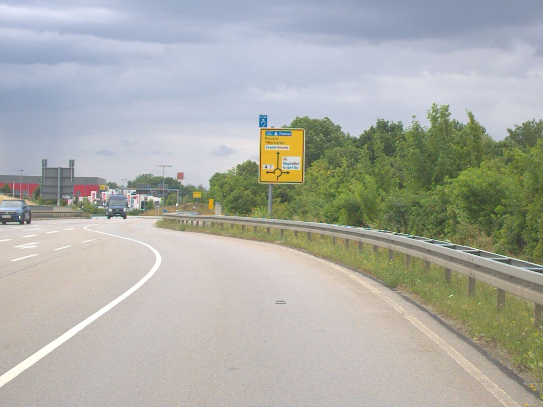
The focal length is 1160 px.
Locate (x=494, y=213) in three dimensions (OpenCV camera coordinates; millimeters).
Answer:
(6330, 286, 32915)

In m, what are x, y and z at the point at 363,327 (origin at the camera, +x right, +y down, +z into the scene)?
(1.06, 1.41, 13.37)

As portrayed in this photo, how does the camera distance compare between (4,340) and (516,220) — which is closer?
(4,340)

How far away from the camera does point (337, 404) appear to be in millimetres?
8543

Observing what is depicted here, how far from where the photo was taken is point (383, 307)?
51.4ft

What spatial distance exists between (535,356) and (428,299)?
661 centimetres

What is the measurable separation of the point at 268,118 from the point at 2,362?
50932 mm

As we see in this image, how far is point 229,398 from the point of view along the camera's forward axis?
874cm

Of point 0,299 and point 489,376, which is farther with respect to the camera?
point 0,299

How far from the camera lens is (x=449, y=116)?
4081 centimetres

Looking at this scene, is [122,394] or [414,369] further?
[414,369]

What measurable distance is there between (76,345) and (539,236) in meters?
17.5

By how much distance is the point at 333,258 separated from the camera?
92.1 feet

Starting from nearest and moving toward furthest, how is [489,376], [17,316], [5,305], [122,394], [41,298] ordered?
[122,394] < [489,376] < [17,316] < [5,305] < [41,298]

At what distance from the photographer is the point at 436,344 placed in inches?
465

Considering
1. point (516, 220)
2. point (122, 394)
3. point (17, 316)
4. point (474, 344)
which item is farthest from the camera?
point (516, 220)

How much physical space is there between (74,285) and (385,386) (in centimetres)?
1111

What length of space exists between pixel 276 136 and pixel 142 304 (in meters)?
43.1

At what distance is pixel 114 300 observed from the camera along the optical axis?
16.6 metres

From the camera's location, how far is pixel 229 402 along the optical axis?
28.4 ft

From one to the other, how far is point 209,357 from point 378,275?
11290 mm

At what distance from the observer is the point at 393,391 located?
9.10m

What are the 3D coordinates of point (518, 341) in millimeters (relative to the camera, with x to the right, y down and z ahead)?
(2354, 1301, 11059)
